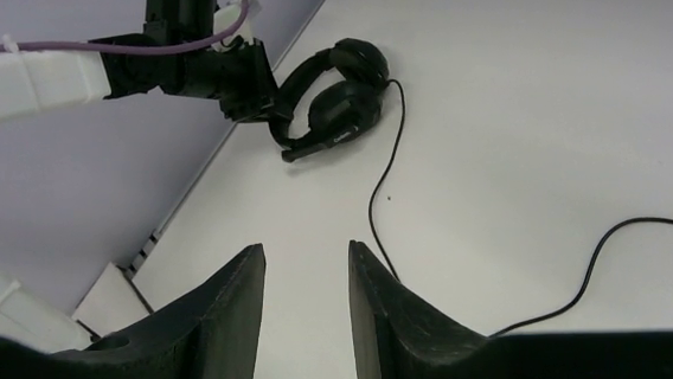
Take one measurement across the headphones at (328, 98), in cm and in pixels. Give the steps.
Physical size ≈ 18.0 cm
Edge pixels: (270, 128), (388, 69)
Size in the image = sqrt((388 - 270)^2 + (128 - 69)^2) = 132 px
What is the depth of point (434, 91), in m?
0.556
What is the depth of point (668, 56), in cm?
41.8
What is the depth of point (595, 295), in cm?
36.6
